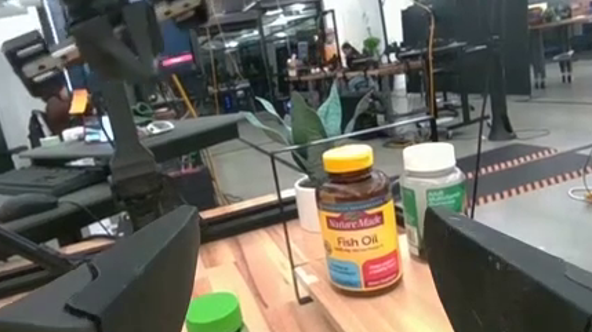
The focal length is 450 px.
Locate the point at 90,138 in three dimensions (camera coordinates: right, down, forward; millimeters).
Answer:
(-591, -80, 1257)

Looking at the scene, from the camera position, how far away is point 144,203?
711 millimetres

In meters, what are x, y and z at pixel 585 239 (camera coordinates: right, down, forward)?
(1.386, 0.348, 2.218)

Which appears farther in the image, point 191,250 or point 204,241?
point 204,241

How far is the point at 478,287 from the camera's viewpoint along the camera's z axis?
86 millimetres

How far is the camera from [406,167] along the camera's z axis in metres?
0.467

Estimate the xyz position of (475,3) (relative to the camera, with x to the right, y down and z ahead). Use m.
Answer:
(1.447, -1.319, 3.627)

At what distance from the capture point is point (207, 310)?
34.9 cm

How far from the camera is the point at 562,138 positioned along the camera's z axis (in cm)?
362.3

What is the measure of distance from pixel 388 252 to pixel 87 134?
111.1cm

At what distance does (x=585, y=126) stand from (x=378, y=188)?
4062 millimetres

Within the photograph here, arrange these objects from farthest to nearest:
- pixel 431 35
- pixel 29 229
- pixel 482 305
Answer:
pixel 431 35
pixel 29 229
pixel 482 305

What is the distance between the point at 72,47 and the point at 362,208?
0.961 ft

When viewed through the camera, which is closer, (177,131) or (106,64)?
(106,64)

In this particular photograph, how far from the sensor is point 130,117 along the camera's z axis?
703 millimetres

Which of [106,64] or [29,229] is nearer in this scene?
[106,64]

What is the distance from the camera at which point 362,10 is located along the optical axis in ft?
16.284

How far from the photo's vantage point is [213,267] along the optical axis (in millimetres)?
657

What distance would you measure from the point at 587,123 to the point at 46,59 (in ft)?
14.239

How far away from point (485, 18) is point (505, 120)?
836 mm

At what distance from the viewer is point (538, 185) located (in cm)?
297.8

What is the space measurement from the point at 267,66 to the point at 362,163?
4.527 metres

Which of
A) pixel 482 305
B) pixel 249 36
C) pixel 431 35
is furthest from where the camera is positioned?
pixel 249 36
